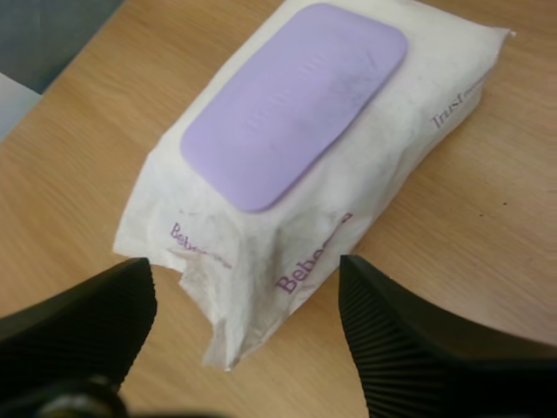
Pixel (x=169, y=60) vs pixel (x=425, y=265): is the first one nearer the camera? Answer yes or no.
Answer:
No
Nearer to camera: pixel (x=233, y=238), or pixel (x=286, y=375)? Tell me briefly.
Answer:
Looks like pixel (x=233, y=238).
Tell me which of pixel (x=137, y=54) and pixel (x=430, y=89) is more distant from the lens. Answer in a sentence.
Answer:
Pixel (x=137, y=54) is deeper.
